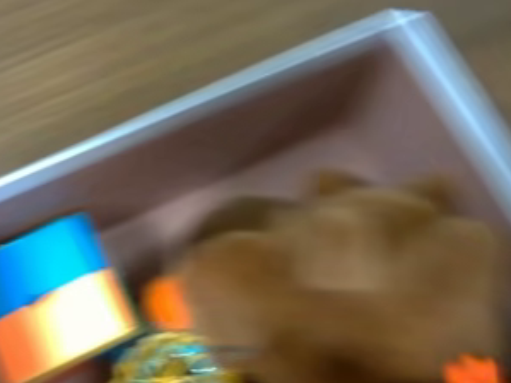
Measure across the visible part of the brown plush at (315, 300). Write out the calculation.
Actual span ~ 10.0 cm
Edge pixels: (207, 338), (497, 239)
Span in the image = sqrt((497 - 207)**2 + (338 - 239)**2) = 306 px
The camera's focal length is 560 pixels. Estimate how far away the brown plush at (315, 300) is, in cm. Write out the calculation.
Depth = focal length * actual span / span in the image = 560 * 10.0 / 306 = 18.3 cm
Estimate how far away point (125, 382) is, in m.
0.218
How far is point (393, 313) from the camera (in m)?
0.172
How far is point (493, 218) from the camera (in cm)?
18.9
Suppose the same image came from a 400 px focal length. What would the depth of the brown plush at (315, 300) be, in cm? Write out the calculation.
Depth = focal length * actual span / span in the image = 400 * 10.0 / 306 = 13.1 cm
